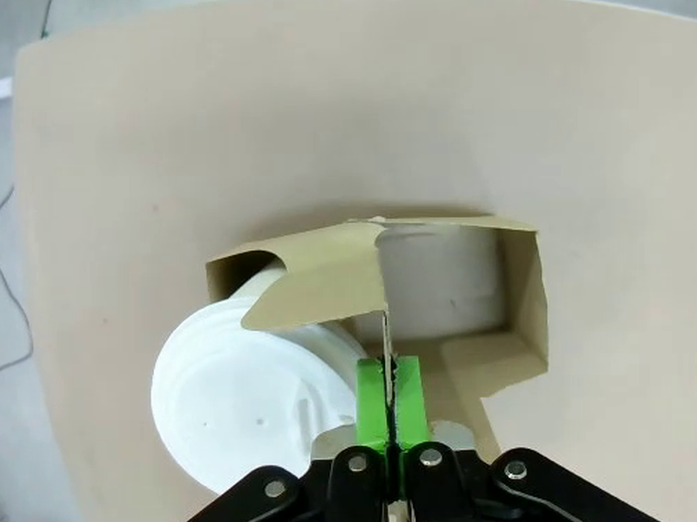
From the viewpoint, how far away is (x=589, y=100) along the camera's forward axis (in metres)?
0.327

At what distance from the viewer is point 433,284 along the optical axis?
0.346 metres

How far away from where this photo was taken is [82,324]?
35.8 cm

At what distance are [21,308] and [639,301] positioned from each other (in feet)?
5.157

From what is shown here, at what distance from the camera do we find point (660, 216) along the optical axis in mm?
336

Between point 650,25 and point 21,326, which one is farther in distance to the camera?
point 21,326

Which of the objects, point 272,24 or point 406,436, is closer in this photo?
point 406,436

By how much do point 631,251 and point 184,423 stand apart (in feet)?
1.074

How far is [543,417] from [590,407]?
41 millimetres

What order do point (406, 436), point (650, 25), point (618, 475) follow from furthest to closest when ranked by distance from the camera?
point (618, 475)
point (650, 25)
point (406, 436)

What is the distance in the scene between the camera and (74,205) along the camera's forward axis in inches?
13.66

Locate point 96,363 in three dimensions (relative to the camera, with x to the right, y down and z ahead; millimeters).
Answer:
(-201, 81, 361)

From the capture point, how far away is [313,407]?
0.767 feet

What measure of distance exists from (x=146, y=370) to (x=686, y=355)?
43.8 centimetres

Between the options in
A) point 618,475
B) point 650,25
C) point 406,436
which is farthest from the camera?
point 618,475

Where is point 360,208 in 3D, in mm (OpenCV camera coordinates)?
(8, -36, 342)

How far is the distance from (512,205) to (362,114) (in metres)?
0.122

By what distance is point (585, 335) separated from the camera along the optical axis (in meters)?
0.349

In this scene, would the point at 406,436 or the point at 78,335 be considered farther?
the point at 78,335

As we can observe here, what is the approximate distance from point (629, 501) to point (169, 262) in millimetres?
440

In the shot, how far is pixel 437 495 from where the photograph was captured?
3.49 inches

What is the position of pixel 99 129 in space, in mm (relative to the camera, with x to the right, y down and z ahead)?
(-188, -100, 339)

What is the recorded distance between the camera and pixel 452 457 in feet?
0.326
